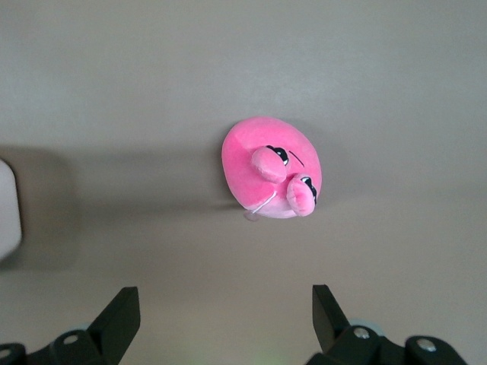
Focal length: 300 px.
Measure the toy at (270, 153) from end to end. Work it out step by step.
True span ≈ 16.2 cm
Endpoints: (269, 117), (274, 217)
Span in pixels = √((274 - 269)² + (217 - 117)²) = 100 px
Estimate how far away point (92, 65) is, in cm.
51.9
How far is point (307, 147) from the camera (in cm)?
46.5
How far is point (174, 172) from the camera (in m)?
0.563
